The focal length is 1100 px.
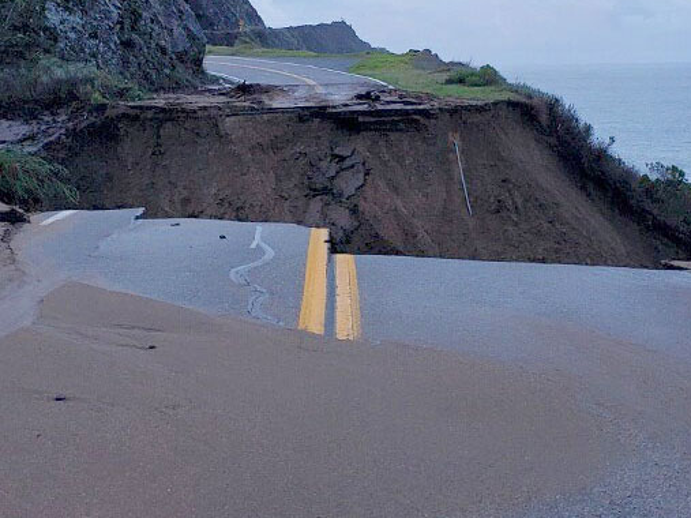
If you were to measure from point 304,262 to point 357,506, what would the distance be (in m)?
5.28

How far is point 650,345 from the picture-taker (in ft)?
23.9

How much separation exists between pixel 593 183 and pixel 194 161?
1049 cm

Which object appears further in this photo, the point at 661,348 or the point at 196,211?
the point at 196,211

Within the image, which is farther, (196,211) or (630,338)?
(196,211)

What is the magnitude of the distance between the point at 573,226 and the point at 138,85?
423 inches

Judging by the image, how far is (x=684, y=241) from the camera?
26.3m

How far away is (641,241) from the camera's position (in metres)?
25.7

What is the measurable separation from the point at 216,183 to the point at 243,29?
42785 millimetres

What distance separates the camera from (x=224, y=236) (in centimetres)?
1075

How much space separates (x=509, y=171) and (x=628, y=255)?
10.5 ft

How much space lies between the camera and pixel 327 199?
20.6m

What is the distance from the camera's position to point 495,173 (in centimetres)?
2314

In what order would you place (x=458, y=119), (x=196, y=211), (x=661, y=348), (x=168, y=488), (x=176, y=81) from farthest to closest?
(x=176, y=81), (x=458, y=119), (x=196, y=211), (x=661, y=348), (x=168, y=488)

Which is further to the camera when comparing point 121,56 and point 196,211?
point 121,56

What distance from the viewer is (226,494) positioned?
14.4 feet

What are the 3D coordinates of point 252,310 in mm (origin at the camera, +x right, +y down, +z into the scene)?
(-639, 349, 7572)

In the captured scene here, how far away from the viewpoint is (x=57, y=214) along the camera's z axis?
40.5ft

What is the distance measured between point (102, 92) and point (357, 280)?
15230 millimetres

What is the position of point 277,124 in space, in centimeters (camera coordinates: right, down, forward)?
(-135, -266, 2168)

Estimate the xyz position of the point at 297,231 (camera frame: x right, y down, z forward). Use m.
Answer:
(-0.50, -0.29, 11.43)

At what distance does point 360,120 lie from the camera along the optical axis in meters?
22.2

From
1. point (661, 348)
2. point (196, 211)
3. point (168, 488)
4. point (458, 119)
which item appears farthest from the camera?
point (458, 119)
